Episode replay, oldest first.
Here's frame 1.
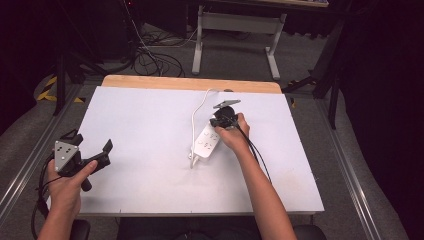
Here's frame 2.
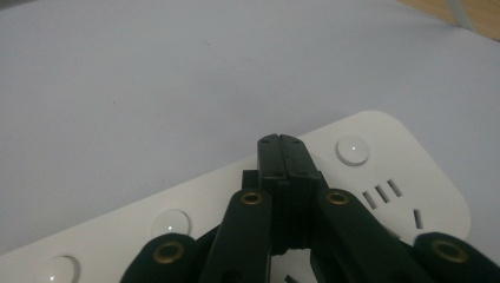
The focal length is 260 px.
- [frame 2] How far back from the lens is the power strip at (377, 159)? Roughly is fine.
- Maybe 12 centimeters.
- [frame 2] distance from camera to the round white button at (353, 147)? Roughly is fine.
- 12 centimeters from the camera.
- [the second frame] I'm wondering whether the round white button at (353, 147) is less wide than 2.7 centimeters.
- Yes
